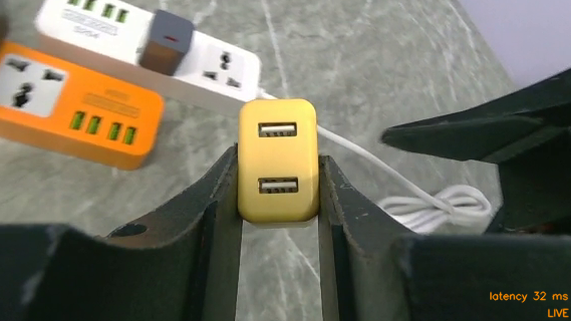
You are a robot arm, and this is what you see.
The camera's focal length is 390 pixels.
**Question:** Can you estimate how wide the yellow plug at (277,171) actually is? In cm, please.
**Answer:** 2.6 cm

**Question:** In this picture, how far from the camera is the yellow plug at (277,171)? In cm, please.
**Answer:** 12.2 cm

